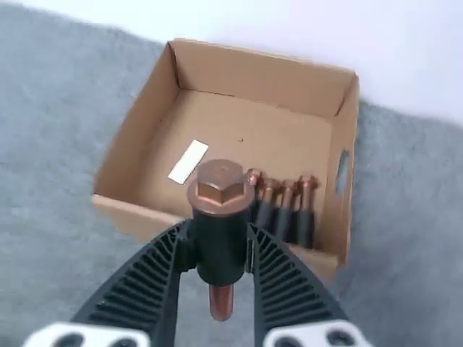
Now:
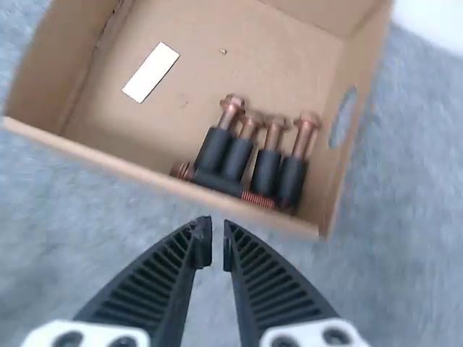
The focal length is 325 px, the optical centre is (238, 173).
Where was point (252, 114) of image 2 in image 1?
[269, 181]
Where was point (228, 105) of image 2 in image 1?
[250, 177]
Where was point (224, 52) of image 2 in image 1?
[241, 140]
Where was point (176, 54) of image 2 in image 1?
[206, 146]
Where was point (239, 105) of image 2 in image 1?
[258, 176]
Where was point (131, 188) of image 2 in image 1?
hidden
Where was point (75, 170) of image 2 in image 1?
[135, 241]
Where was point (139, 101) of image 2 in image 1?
[181, 183]
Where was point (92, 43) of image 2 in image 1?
[145, 146]
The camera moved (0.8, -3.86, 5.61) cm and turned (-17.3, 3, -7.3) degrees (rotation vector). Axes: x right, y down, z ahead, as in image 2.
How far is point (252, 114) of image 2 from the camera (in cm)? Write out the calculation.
Match in image 1: (269, 181)
Lens distortion: small
Without the rotation = (269, 181) rotated by (17.3, -3, 7.3) degrees = (258, 84)
Shift in y = 84 - 114 = -30 px
Pixels from centre = 84 - 173 = -89 px
Depth = (focal length × move down - pixels from centre × move ahead) / shift = (325 × (-3.86) - (-89) × 5.61) / (-30) = (-1254.5 - (-499.29)) / (-30) = -755.21 / (-30) = 25.2 cm
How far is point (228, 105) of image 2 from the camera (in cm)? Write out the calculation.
Match in image 1: (250, 177)
Lens distortion: small
Without the rotation = (250, 177) rotated by (17.3, -3, 7.3) degrees = (239, 77)
Shift in y = 77 - 105 = -28 px
Pixels from centre = 77 - 173 = -96 px
Depth = (focal length × move down - pixels from centre × move ahead) / shift = (325 × (-3.86) - (-96) × 5.61) / (-28) = (-1254.5 - (-538.56)) / (-28) = -715.94 / (-28) = 25.6 cm
